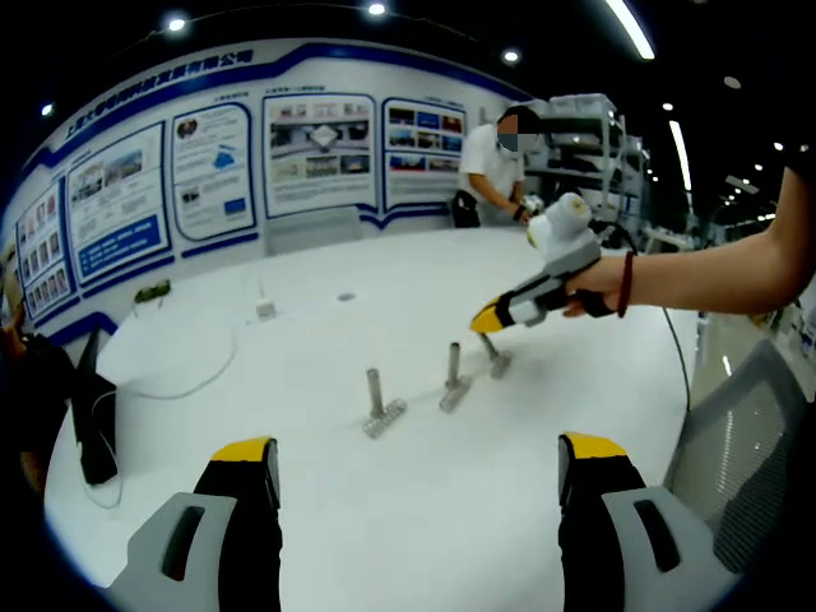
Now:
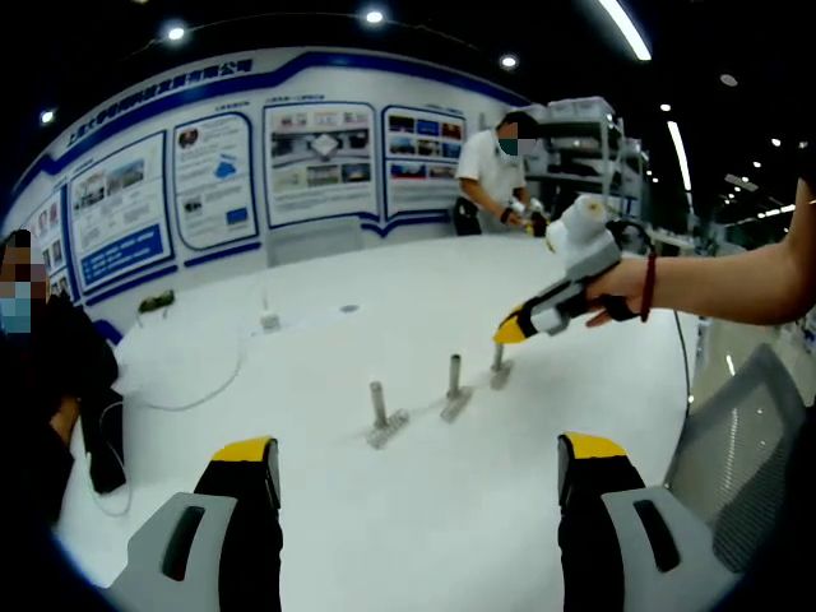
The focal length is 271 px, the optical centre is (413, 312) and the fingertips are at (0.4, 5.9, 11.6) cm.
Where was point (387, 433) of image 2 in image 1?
[383, 423]
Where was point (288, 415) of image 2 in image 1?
[284, 402]
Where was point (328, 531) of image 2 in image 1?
[324, 524]
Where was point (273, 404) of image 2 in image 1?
[268, 392]
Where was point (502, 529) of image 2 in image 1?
[503, 524]
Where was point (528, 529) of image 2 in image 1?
[529, 525]
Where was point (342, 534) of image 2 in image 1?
[339, 528]
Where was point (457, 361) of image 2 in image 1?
[456, 349]
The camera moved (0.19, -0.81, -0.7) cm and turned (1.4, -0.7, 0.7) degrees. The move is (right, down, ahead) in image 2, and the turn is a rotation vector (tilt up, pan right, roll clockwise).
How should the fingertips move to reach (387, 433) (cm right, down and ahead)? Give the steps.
In image 1: (383, 423)
Lens distortion: small
With the camera's turn undone = (383, 423) rotated by (-1.4, 0.7, -0.7) degrees = (387, 431)
Parallax in y = 431 - 433 = -2 px, too small to triangulate
Depth by eye ≈ 26.6 cm
Right of the camera ≈ -2.8 cm
Down from the camera ≈ 12.8 cm
From the fingertips = (right, down, depth) - fingertips = (-2.8, 12.8, 26.6) - (0.4, 5.9, 11.6) = (-3.2, 6.9, 15.0) cm
Would closing now pinch that exact spot? no
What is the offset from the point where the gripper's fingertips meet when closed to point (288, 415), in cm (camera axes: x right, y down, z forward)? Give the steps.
In image 1: (284, 402)
Lens distortion: too large to triangulate
Depth by eye ≈ 28.7 cm
Right of the camera ≈ -15.2 cm
Down from the camera ≈ 12.4 cm
From the fingertips = (right, down, depth) - fingertips = (-15.2, 12.4, 28.7) - (0.4, 5.9, 11.6) = (-15.6, 6.5, 17.1) cm
Would closing now pinch that exact spot? no
